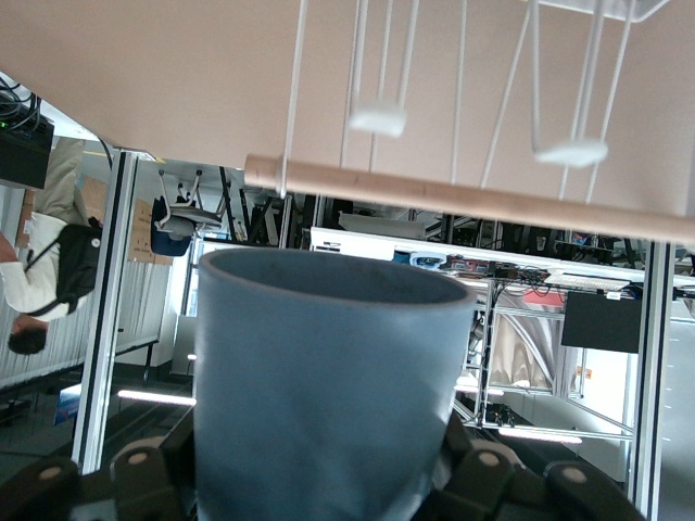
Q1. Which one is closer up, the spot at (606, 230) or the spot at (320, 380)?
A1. spot at (320, 380)

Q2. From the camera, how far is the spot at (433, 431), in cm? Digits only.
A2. 11.3

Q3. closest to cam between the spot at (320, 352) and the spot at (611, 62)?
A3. spot at (320, 352)

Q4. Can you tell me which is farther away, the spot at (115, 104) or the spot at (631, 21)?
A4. spot at (115, 104)

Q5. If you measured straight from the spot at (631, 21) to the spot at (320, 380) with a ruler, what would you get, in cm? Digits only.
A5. 34.8

